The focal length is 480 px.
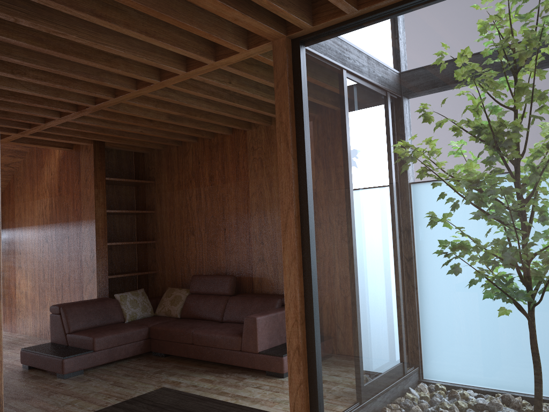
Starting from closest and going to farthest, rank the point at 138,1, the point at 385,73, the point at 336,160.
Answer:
1. the point at 138,1
2. the point at 385,73
3. the point at 336,160

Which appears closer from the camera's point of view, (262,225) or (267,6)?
(267,6)

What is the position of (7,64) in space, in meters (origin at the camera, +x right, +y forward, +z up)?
(-1.81, 3.14, 0.95)

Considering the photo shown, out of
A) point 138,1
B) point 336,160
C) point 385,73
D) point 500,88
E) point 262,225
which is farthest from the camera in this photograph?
point 262,225

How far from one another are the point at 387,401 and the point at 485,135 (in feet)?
4.59

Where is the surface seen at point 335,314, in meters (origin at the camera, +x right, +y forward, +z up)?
(0.29, 2.62, -0.58)

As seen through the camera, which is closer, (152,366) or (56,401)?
(56,401)

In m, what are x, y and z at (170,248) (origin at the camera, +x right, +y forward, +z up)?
(-1.38, 5.85, -0.48)

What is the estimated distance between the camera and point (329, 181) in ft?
8.74

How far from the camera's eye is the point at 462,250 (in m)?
2.22

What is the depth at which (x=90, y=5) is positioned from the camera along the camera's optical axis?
240 centimetres

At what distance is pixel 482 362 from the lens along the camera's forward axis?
2158 mm

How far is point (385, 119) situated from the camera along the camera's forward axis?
2.47m

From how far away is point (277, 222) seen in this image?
4.86 meters

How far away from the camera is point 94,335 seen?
4407 mm

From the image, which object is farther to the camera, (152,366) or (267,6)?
(152,366)

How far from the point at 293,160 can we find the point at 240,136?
2.55 metres

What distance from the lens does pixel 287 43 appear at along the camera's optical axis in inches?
109

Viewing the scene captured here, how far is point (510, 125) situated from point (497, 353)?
1017 mm

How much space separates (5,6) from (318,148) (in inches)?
68.5

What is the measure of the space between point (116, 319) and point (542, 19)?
4.57 m

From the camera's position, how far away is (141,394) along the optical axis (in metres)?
3.60

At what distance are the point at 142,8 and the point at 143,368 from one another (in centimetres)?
319
